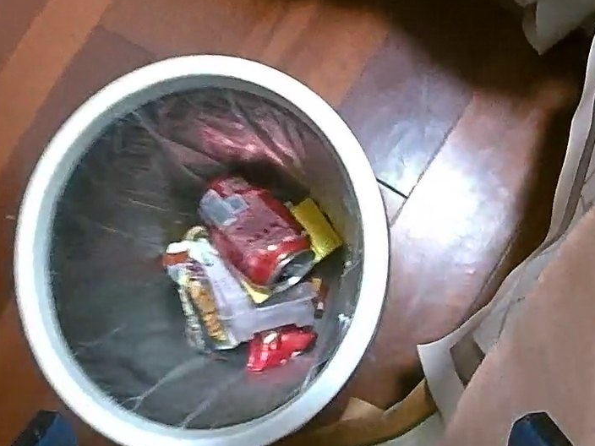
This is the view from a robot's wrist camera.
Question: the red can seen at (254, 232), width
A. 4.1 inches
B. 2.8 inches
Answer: B

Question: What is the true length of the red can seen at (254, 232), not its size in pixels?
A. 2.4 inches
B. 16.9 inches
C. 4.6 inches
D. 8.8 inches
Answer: C

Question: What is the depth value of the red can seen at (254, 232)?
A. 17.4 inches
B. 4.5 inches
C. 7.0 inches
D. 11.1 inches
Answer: A

